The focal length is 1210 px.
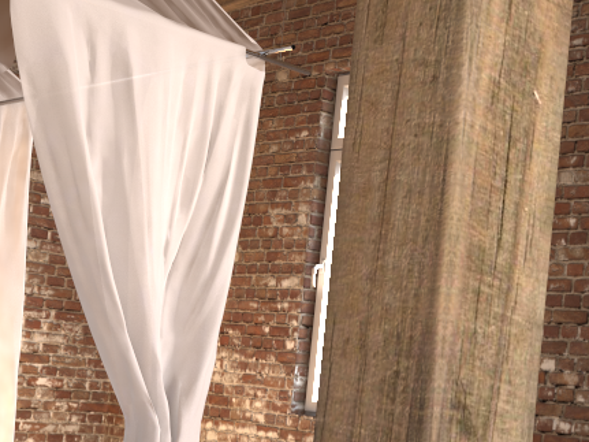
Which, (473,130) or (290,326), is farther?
(290,326)

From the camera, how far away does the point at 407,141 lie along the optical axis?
2.10 meters

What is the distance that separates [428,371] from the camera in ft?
6.48

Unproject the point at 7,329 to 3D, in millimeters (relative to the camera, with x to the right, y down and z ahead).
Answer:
(-1154, 445, 5054)

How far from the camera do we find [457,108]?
2.03m

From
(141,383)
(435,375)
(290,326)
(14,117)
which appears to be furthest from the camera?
(290,326)

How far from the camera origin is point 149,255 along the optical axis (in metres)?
3.62

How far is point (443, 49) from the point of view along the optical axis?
6.80 feet

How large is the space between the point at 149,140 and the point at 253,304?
10.1 feet

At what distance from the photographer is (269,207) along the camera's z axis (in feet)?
21.8

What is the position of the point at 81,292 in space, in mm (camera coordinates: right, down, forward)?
(-613, 211, 3598)

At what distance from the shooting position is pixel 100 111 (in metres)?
3.59

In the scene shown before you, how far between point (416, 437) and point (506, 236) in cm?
39

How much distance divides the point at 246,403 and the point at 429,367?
4648 millimetres

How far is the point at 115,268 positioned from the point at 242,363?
10.0 feet

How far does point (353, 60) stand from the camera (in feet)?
7.37

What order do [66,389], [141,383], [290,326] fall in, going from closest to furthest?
[141,383]
[290,326]
[66,389]

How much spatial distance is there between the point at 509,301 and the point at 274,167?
15.2ft

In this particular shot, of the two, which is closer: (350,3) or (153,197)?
(153,197)

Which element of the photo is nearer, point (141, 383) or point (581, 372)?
point (141, 383)

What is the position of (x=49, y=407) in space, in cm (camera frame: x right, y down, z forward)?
(-144, 111, 733)

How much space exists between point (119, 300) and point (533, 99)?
1745 mm

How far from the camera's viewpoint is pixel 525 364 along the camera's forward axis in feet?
6.97
